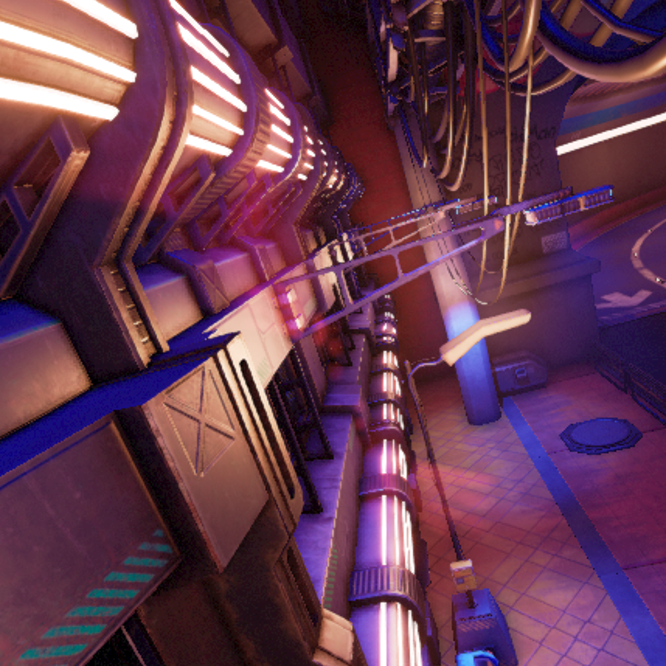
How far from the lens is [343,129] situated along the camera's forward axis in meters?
21.2

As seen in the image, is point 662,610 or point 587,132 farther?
point 587,132

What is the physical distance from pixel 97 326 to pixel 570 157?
53619 mm

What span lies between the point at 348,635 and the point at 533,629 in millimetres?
7831

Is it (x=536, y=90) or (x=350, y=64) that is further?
(x=350, y=64)

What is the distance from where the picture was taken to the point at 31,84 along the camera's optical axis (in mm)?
1666

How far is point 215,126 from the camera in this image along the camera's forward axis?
3.10 metres

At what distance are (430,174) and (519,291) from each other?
5593 mm

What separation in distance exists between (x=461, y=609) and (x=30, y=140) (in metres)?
9.30

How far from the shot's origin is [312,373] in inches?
296

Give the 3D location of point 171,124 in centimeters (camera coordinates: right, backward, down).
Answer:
(-70, -232, -89)

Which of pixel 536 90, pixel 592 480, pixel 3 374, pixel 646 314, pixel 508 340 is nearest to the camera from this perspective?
pixel 3 374

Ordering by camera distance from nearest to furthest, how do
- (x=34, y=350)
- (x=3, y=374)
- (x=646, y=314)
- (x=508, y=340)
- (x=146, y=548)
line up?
(x=146, y=548) → (x=3, y=374) → (x=34, y=350) → (x=508, y=340) → (x=646, y=314)

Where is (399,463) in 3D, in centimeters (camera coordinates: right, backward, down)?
(99, -714, 196)

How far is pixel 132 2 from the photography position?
6.61ft

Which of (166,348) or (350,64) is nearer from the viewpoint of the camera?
(166,348)

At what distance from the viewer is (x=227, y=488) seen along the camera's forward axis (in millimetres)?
2060

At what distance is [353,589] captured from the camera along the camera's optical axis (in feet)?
15.0

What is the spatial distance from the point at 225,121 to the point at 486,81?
18.0 meters

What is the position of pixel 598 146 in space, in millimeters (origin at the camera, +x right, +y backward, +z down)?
(26085, -50358, -17893)

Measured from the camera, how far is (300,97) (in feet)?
51.0

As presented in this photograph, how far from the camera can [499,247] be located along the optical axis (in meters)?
19.7

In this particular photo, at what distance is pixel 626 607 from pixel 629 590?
1.45ft
